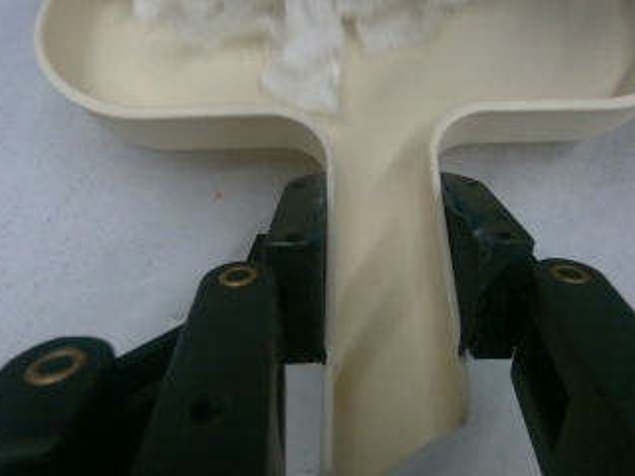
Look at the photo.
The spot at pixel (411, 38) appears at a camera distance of 12 cm.
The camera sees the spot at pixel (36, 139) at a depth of 14 cm.
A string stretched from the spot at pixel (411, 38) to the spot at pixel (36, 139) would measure 12 cm.
